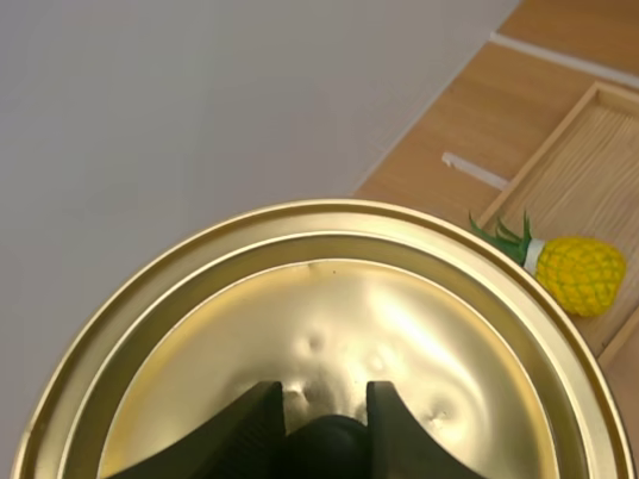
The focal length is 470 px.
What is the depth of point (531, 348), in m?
0.141
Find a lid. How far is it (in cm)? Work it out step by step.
Location: (323, 297)
Endpoints: (75, 343), (610, 399)
Size in pixels = sqrt((610 - 75)^2 + (399 - 343)^2) = 538 px
Actual size: about 15.7 cm
Depth = focal length * actual size / size in pixels = 470 * 15.7 / 538 = 13.7 cm
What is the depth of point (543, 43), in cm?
52.2
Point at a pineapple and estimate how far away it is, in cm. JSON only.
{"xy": [582, 271], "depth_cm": 34.3}
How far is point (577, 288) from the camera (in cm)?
34.6
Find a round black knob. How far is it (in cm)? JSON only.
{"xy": [323, 467], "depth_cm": 11.6}
